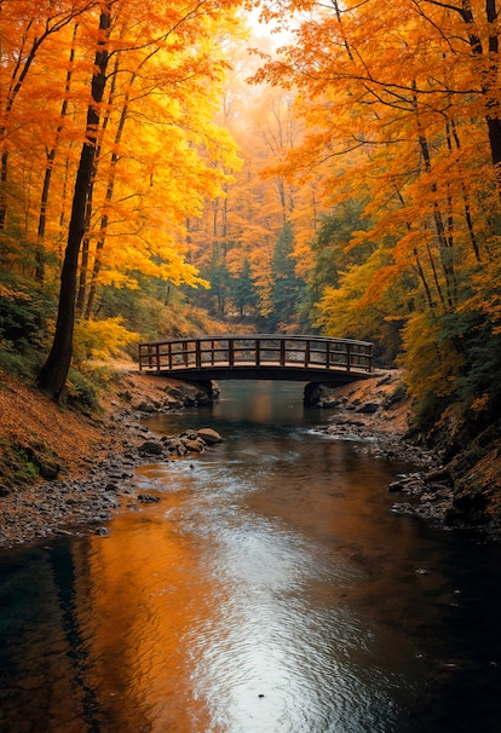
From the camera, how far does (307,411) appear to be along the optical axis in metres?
21.4

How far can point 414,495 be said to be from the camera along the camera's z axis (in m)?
9.86

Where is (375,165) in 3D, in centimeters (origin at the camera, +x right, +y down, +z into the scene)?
(224, -360, 1038)

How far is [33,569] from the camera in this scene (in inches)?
268

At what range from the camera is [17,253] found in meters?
12.4

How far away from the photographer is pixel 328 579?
22.2ft

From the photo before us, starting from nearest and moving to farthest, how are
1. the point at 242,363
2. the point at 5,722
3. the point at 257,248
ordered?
1. the point at 5,722
2. the point at 242,363
3. the point at 257,248

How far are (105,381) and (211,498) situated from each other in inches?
346

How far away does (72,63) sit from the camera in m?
11.4

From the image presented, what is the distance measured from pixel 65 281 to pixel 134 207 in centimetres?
463

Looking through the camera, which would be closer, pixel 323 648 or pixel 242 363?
pixel 323 648

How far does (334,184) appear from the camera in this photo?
403 inches

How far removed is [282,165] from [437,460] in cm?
656

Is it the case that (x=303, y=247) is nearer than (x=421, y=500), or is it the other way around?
(x=421, y=500)

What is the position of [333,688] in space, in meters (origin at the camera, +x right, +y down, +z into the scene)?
(0.68, 2.64, 4.79)

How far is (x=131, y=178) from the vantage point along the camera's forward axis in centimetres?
1435

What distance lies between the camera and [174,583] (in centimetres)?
667

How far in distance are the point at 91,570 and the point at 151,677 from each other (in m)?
2.27

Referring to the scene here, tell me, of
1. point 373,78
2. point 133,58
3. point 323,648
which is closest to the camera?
point 323,648

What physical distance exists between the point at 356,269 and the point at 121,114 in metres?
10.8

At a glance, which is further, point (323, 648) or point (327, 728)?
point (323, 648)

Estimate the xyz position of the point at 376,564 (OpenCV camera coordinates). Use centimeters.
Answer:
(155, 243, 716)

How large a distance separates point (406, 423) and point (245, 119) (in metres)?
44.7
